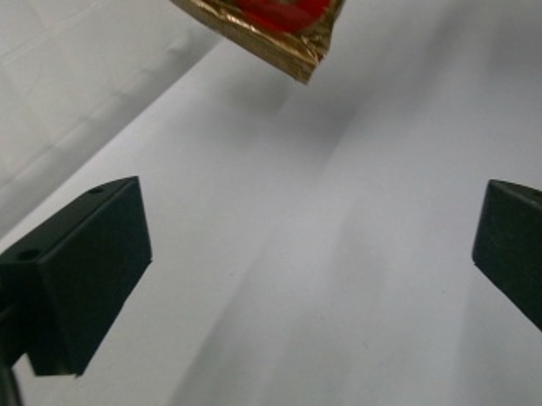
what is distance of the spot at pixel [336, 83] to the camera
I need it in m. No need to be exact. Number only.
0.22
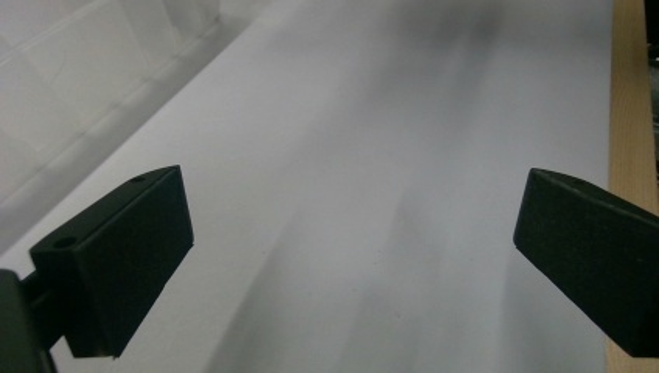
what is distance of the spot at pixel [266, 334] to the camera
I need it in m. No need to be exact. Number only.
0.12
